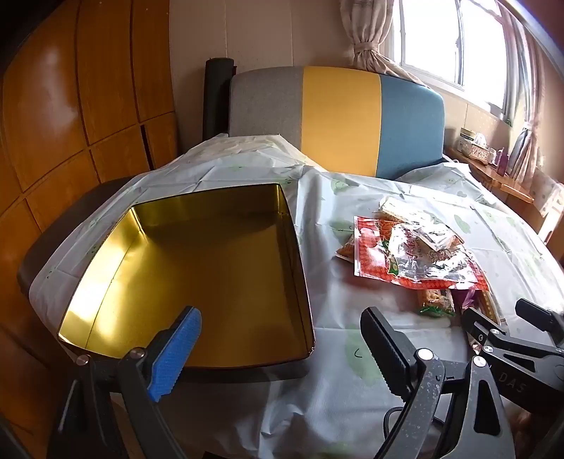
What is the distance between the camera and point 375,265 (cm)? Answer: Close to 23.1 cm.
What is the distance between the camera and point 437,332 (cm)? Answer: Close to 18.6 cm.
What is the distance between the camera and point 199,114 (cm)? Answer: Close to 118.0 cm.
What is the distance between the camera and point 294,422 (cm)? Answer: Close to 13.7 cm.
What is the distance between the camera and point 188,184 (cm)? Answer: Close to 48.7 cm.
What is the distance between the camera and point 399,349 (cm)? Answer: Close to 7.2 cm.
